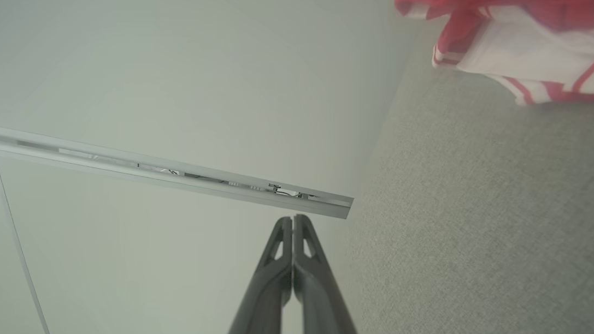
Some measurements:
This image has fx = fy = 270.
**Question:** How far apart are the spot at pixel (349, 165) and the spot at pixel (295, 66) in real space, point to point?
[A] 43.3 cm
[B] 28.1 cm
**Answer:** B

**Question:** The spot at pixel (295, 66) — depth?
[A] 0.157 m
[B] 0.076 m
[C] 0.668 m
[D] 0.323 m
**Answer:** C

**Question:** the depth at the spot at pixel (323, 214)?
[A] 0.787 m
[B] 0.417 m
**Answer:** A

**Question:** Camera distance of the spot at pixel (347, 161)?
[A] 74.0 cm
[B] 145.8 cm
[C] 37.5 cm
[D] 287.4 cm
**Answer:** A

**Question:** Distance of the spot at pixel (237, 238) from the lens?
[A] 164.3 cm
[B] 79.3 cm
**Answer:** B

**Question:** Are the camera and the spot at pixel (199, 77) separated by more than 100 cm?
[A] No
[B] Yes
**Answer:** A

